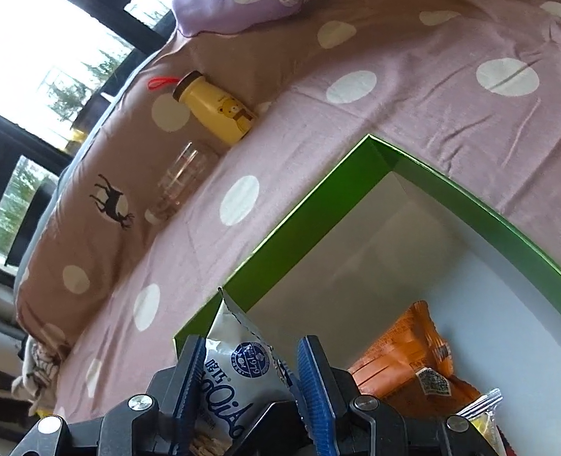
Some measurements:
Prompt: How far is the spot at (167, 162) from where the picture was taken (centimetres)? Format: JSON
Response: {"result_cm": 51.4}

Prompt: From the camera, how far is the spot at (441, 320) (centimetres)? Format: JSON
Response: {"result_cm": 16.8}

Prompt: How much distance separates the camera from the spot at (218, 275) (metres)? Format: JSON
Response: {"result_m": 0.336}

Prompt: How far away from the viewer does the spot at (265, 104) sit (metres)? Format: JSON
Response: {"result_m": 0.475}

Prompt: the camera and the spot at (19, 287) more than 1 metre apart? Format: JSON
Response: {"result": false}

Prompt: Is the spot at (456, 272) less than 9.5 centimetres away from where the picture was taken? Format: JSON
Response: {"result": false}

